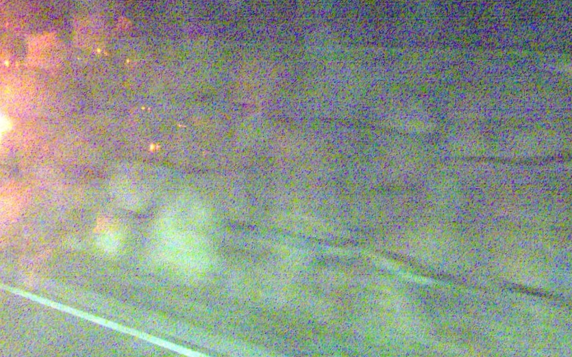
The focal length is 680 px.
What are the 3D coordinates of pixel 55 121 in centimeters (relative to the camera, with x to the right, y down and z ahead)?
(-286, -69, 875)

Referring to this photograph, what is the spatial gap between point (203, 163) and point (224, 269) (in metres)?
1.11

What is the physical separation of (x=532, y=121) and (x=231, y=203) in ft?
10.0

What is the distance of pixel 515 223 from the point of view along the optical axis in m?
5.21

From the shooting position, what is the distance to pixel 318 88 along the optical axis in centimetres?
649

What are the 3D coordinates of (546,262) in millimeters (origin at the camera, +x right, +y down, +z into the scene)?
(2002, 621, 5041)

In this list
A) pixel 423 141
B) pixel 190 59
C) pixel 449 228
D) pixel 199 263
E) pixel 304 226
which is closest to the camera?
pixel 449 228

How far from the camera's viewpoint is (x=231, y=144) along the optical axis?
7009 millimetres

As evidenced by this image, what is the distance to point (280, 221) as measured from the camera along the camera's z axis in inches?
255

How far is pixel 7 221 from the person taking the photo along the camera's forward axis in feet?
28.9

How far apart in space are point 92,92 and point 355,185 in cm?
393

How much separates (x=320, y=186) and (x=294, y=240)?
0.58m

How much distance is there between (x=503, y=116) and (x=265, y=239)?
2509 millimetres

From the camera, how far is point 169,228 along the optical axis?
23.6 ft

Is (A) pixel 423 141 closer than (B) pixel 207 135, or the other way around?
(A) pixel 423 141

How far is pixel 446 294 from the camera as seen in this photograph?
218 inches

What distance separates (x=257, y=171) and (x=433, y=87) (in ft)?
6.55

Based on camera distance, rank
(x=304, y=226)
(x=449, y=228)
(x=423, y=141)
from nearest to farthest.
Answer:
(x=449, y=228) → (x=423, y=141) → (x=304, y=226)

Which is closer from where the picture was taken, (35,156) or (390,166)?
(390,166)

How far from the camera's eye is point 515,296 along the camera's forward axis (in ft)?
17.0

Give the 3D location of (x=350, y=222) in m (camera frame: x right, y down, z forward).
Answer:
(0.59, 0.38, 6.08)

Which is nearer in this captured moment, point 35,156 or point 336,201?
point 336,201

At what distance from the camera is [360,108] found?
20.5 feet
